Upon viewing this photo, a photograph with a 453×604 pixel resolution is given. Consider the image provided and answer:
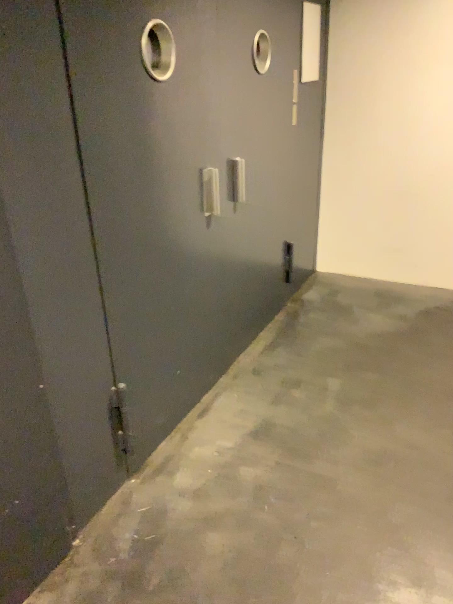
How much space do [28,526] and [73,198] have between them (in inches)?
39.9

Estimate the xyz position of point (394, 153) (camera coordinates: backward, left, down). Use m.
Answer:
(-3.39, -1.14, -0.96)

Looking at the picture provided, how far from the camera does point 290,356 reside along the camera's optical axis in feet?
9.29

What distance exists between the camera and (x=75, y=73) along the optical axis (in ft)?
4.70

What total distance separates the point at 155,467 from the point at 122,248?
925mm

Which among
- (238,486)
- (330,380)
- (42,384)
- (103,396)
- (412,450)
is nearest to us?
(42,384)

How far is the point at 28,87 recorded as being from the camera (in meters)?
1.30

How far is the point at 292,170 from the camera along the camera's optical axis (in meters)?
3.24

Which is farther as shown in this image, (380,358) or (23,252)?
(380,358)

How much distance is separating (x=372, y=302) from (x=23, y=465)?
256 cm

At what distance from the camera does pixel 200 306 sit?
240 centimetres

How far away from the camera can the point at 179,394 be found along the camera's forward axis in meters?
2.35

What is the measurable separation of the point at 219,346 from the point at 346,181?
67.1 inches

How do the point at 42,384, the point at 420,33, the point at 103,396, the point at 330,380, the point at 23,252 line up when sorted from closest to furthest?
the point at 23,252 → the point at 42,384 → the point at 103,396 → the point at 330,380 → the point at 420,33

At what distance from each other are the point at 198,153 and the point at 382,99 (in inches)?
69.6

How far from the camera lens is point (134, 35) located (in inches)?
64.3

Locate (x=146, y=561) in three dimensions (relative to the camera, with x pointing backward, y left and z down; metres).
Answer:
(-1.68, 0.26, 0.89)

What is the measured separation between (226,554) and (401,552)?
584 millimetres

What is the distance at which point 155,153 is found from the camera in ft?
6.10

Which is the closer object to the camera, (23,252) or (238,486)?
(23,252)

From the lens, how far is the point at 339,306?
3385 mm

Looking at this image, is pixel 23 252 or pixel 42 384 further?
pixel 42 384

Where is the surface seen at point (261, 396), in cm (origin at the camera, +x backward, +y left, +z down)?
(-250, -18, 50)
